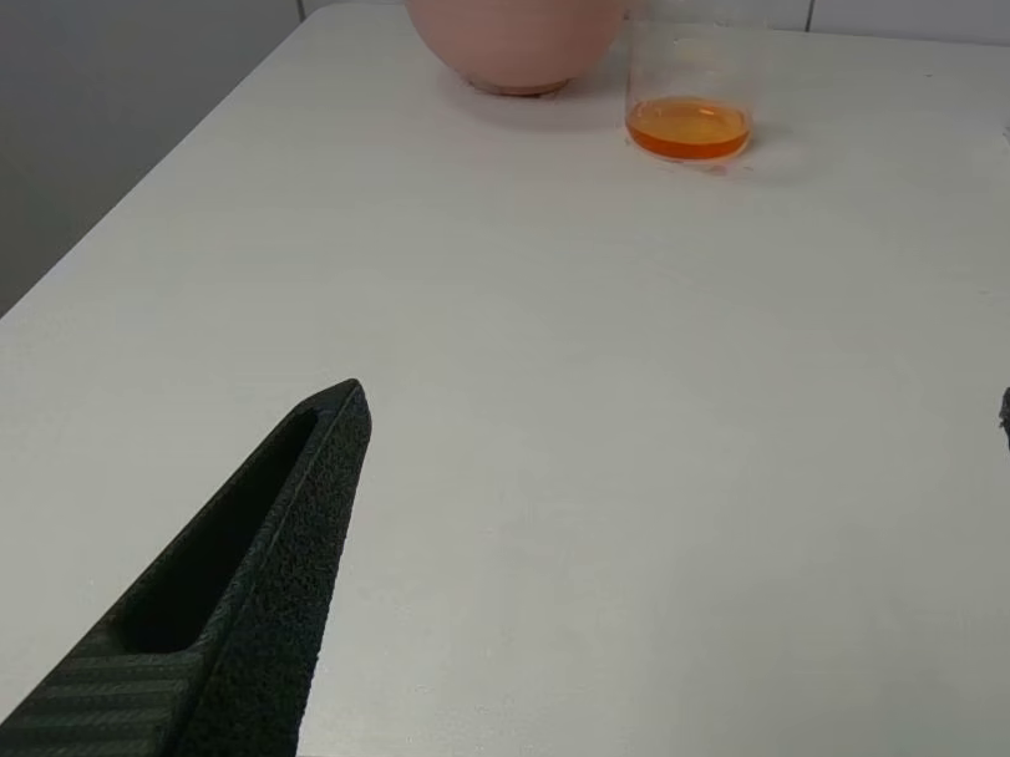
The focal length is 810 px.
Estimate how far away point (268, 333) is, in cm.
33.3
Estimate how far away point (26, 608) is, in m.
0.24
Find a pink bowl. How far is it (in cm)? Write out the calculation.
Pixel: (519, 39)
Endpoints: (425, 41), (612, 41)
Apparent size = 612 - 425 = 187 px
Real size ≈ 11.1 cm
Distance = focal length × real size / apparent size = 810 × 11.1 / 187 = 48.1 cm
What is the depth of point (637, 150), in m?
0.46
